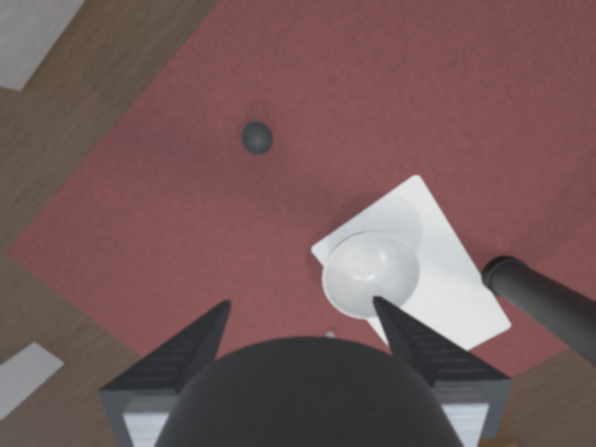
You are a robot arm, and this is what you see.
(1) Straight-line distance, the bowl seen at (370, 272) to the ball seen at (256, 137)? Use a full sentence.
Solution: As the crow flies, the bowl seen at (370, 272) to the ball seen at (256, 137) is 0.363 m.
(2) Taking 0.3 m as the threshold, is the bowl seen at (370, 272) beyond it from the camera?
Solution: yes
(3) Report the depth value at the ball seen at (256, 137). Use a full sentence.
Solution: The z-distance from the camera to the ball seen at (256, 137) is 0.390 m.
(4) Which is the more distant of pixel (261, 328) and pixel (160, 77)? Use a full sentence.
Solution: Of the two, pixel (261, 328) and pixel (160, 77), the farther is pixel (261, 328).
(5) Judge whether pixel (343, 128) lies more than 1 m away from the camera.
Solution: no
(6) Tell me if pixel (140, 101) is nearer to the camera than 0.7 m.
Solution: yes
(7) Need to know if pixel (52, 276) is further from the camera than pixel (238, 172).
Solution: yes
